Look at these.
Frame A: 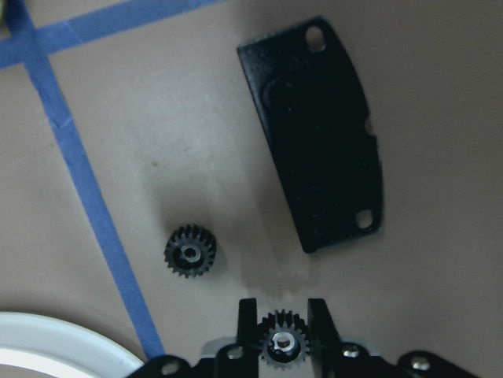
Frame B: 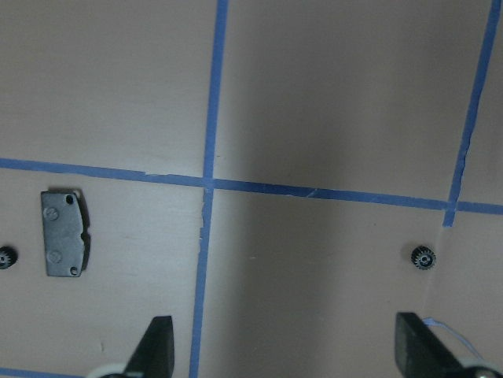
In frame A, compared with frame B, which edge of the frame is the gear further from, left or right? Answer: right
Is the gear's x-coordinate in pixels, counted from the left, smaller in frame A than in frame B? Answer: yes
